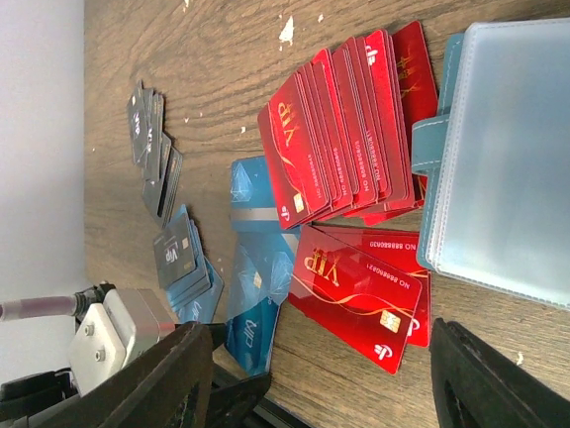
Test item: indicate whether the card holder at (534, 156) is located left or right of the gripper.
right
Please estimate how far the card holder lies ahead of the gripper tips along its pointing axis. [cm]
about 5.7 cm
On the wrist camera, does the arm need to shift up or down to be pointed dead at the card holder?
up
